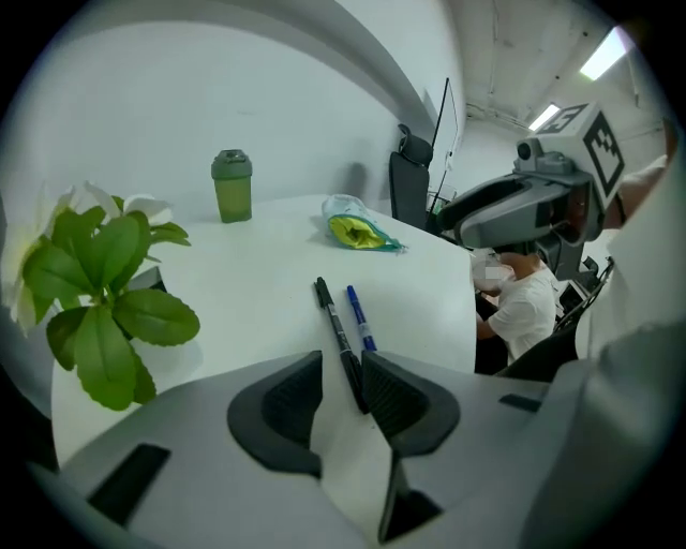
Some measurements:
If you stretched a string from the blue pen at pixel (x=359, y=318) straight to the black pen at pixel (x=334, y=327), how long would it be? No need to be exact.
1 in.
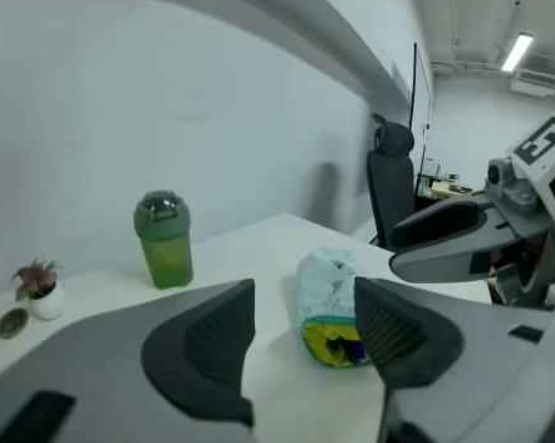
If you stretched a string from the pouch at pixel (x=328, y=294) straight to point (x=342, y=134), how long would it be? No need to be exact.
36 in.
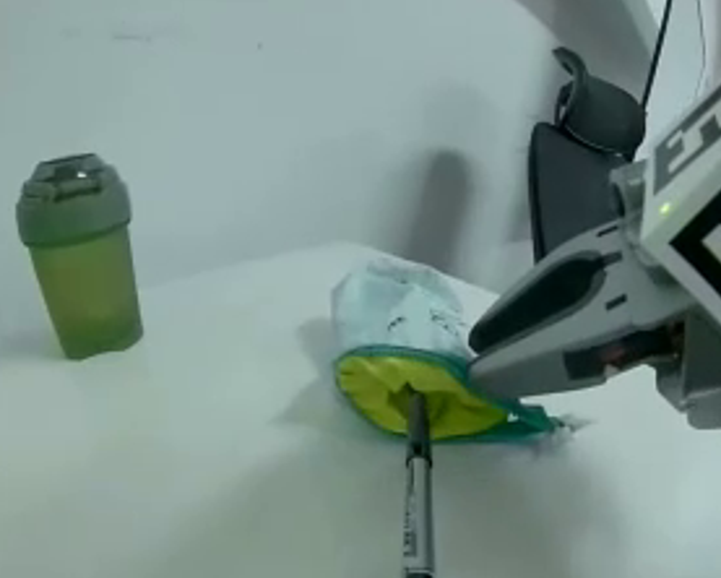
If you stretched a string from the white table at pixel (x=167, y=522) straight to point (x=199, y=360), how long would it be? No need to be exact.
6 in.
